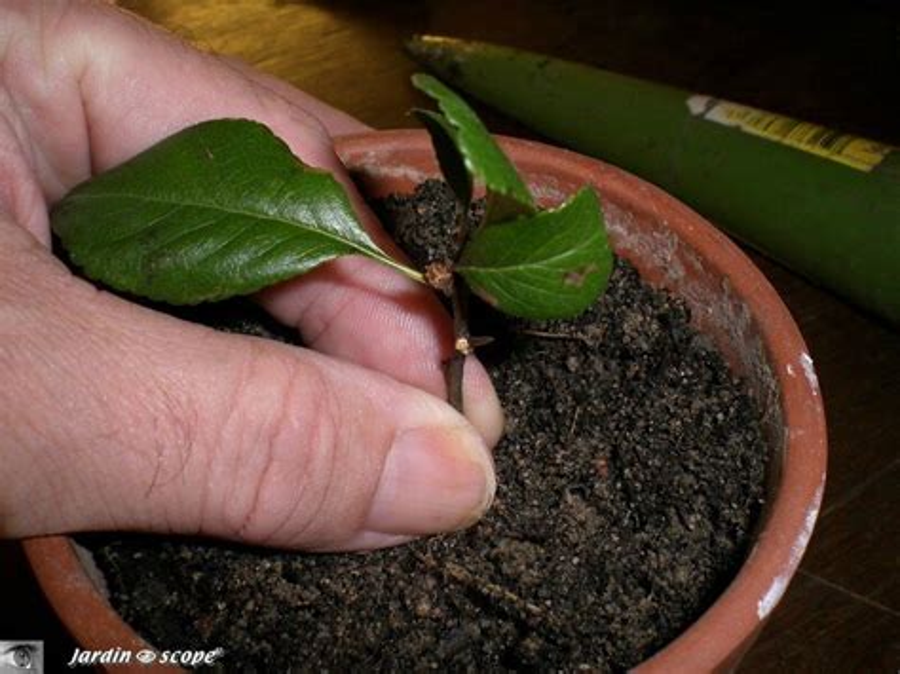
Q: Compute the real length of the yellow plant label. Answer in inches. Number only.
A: 1.5
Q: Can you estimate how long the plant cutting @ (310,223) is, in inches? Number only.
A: 2.6
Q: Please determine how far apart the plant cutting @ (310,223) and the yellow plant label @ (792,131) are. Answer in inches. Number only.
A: 5.1
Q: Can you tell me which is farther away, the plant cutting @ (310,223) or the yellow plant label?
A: yellow plant label
